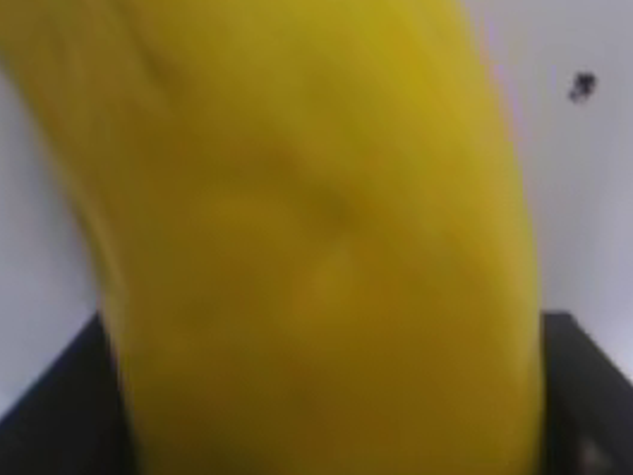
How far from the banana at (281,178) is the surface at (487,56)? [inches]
1.8 in
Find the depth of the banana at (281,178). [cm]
8.7 cm
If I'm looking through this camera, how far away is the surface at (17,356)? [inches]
5.1 in
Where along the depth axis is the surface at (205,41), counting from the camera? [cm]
8.5 cm
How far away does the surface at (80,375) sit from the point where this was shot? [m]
0.104 m
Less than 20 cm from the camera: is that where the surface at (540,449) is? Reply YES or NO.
YES
